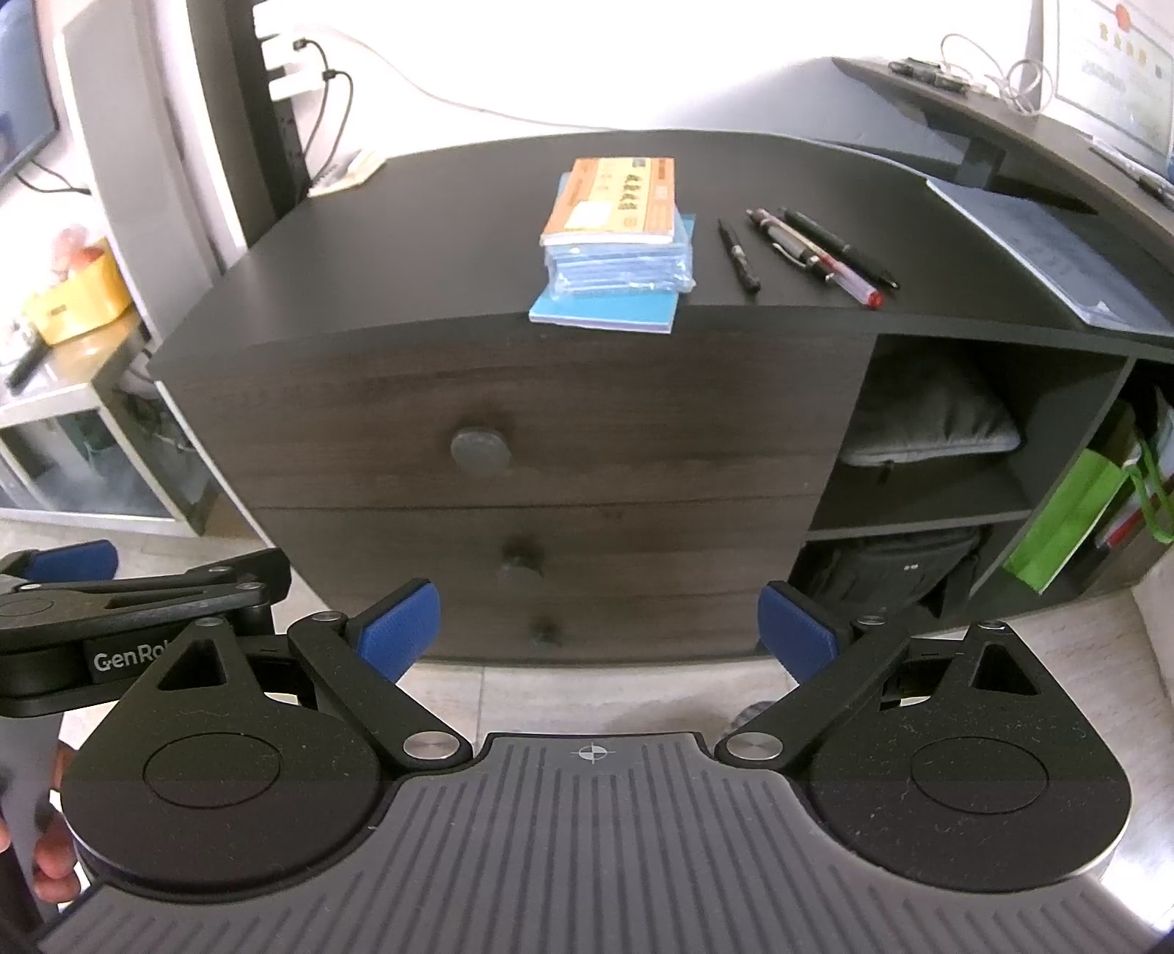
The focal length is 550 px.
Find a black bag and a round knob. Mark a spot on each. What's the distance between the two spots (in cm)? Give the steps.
Black bag: at (870, 574), depth ≈ 59.1 cm
Round knob: at (478, 452), depth ≈ 39.4 cm
Difference in the image plane ≈ 43.5 cm
Depth difference = 59.1 − 39.4 = 19.7 cm
Straight-line distance = √(difference in the image plane² + depth difference²) = √(43.5² + 19.7²) = 47.8 cm
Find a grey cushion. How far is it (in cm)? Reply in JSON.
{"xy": [923, 405], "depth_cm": 53.6}
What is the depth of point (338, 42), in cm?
49.8
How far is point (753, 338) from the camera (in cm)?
32.1
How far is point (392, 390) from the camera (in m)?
0.36
